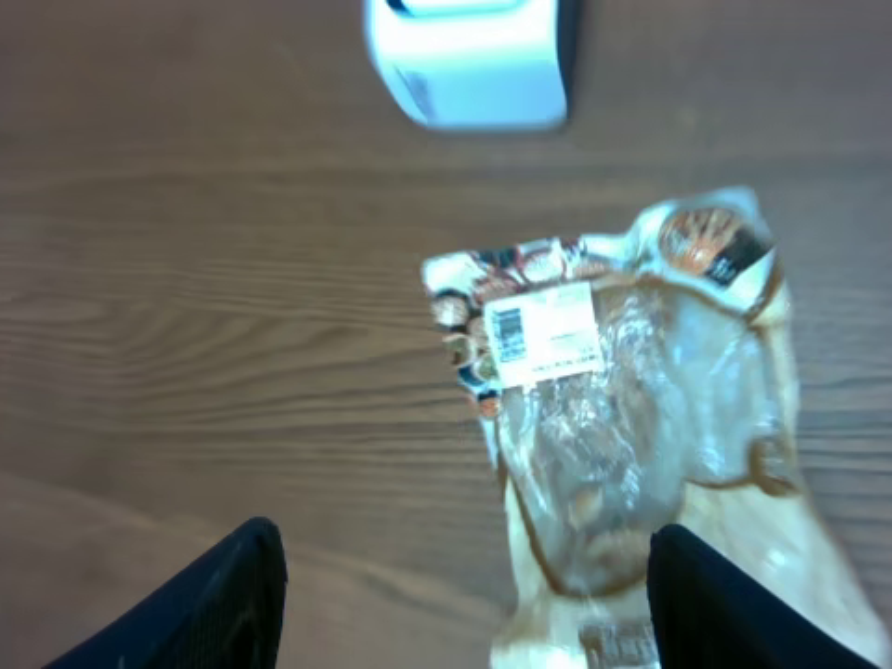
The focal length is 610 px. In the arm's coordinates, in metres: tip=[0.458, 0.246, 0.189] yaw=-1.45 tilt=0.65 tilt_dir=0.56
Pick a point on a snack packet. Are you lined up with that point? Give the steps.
Snack packet: pixel (617, 331)
Spot straight below the gripper: (612, 467)
Gap right in the picture ≈ 0.004 m
Gap up in the picture ≈ 0.063 m
Picture right, in the arm's axes = (cos(yaw), sin(yaw)) = (cos(-1.45), sin(-1.45)) = (0.121, -0.993)
Picture up, in the arm's axes = (-sin(yaw), cos(yaw)) = (0.993, 0.121)
Move = gap right * picture right + gap up * picture up = 0.004 * (0.121, -0.993) + 0.063 * (0.993, 0.121) = (0.063, 0.004) m
Goal = tip + move = (0.458, 0.246) + (0.063, 0.004) = (0.521, 0.250) m
Distance to move = sqrt(0.063^2 + 0.004^2) = 0.063 m
Lined up (within 0.02 m)? 0.063 >= 0.02, so no
